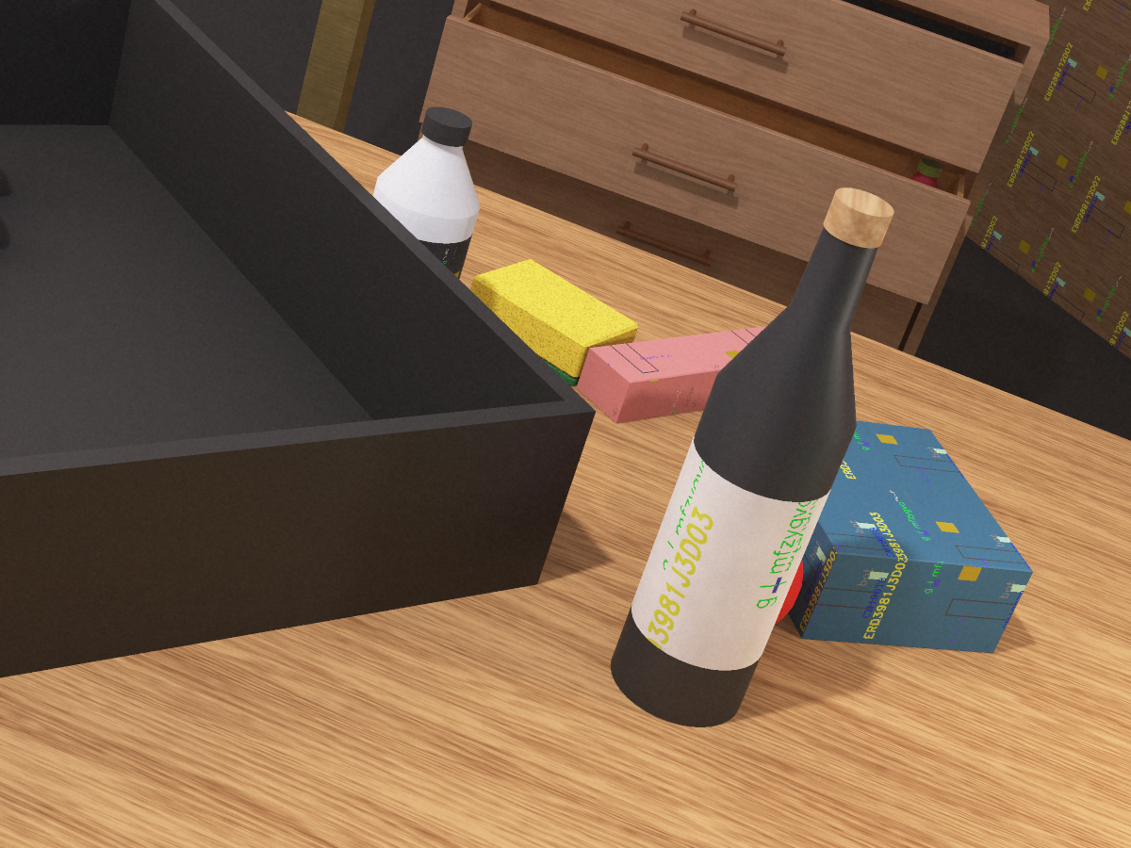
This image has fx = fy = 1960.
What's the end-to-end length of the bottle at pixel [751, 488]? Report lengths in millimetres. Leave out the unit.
306
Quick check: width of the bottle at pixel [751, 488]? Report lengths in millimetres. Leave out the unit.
74
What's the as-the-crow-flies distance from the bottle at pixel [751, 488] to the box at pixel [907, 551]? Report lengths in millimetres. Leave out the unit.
207
